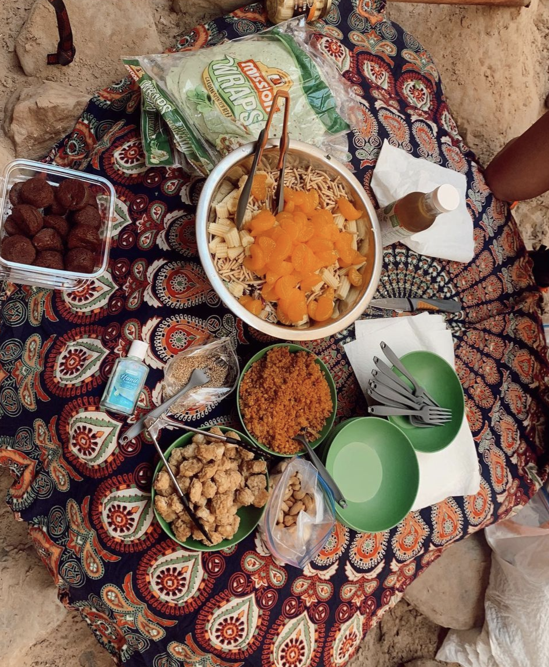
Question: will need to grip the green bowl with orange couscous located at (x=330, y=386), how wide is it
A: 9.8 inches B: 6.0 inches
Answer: B

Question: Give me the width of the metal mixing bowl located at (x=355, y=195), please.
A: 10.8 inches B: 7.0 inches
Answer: A

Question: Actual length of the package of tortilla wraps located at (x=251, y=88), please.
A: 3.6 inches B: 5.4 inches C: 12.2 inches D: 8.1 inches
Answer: C

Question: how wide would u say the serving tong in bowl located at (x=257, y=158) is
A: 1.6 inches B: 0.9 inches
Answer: A

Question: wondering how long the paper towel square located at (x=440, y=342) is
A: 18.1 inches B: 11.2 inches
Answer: B

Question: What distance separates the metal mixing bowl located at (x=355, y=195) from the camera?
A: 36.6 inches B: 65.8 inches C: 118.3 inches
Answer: A

